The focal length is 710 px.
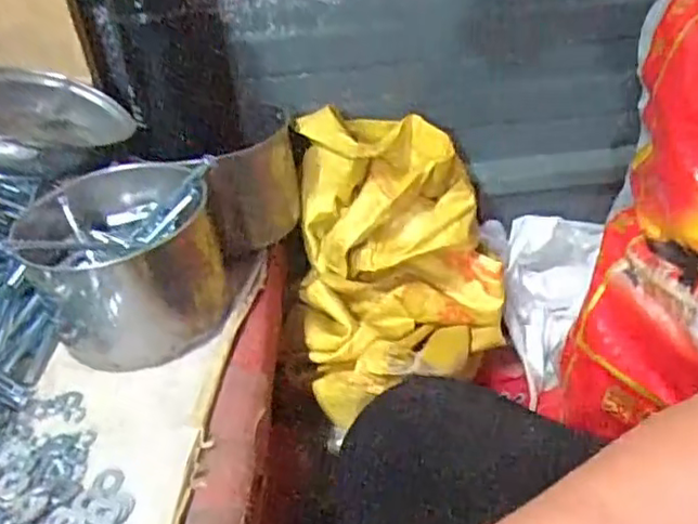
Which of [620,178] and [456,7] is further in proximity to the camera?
[620,178]

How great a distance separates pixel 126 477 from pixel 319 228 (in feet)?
0.952

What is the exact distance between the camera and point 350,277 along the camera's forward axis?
0.628m

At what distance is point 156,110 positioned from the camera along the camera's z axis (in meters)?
0.559

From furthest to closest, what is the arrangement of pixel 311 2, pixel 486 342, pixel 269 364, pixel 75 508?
pixel 486 342 > pixel 311 2 > pixel 269 364 > pixel 75 508

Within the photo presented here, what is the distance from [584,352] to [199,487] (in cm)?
32.4

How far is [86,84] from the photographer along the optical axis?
588 mm

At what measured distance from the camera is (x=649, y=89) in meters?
0.533

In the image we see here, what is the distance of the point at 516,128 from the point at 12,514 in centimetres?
53.7

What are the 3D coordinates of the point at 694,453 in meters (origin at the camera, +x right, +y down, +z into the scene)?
(0.155, 0.086, 0.319)

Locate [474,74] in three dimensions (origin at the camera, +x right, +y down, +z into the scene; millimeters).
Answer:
(116, -174, 659)

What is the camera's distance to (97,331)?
490 mm

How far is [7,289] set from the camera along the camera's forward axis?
20.21 inches

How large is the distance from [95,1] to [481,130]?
14.34 inches

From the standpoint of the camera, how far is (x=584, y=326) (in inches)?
22.43

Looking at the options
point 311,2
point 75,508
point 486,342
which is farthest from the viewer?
point 486,342

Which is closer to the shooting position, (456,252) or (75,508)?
(75,508)

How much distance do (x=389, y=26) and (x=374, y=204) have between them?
0.512 ft

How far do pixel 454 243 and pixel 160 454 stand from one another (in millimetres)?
296

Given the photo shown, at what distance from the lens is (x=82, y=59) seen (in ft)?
1.898

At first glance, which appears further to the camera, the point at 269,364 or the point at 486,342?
the point at 486,342

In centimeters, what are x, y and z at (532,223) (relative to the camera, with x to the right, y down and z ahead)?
(17.8, -3.7, 68.7)

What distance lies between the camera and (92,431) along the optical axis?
44.6 centimetres
